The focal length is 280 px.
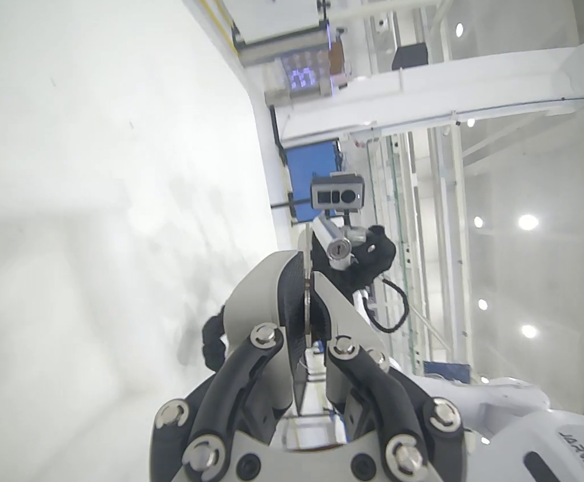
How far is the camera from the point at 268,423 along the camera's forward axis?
85mm

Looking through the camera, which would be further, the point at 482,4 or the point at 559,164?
the point at 482,4

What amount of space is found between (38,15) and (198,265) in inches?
9.86

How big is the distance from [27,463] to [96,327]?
0.079m

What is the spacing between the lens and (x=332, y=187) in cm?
33.3

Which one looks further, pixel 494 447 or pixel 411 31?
pixel 411 31

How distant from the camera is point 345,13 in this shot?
165.40 inches

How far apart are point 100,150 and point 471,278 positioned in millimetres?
5646

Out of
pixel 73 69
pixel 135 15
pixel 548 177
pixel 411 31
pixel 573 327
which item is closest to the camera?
pixel 73 69

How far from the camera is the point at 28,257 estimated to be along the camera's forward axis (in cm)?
14.4

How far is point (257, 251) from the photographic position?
24.06 inches

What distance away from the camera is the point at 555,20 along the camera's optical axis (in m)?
3.501

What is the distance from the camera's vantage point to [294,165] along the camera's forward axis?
4.491m

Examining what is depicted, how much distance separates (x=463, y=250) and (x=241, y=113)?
4980 mm

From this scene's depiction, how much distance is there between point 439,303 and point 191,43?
19.107 feet

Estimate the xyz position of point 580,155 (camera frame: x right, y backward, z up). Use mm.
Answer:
(4237, -3700, 1306)

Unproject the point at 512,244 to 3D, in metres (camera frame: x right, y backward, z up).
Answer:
(3.553, -4.166, -0.035)

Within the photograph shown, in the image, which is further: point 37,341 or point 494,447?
point 494,447

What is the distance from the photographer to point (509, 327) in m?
4.117

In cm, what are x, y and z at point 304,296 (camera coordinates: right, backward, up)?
(0.6, -12.6, -2.6)

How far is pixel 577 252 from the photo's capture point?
352.9 cm

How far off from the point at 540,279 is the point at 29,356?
5.392m

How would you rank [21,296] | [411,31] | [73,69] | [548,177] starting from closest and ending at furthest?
[21,296], [73,69], [548,177], [411,31]
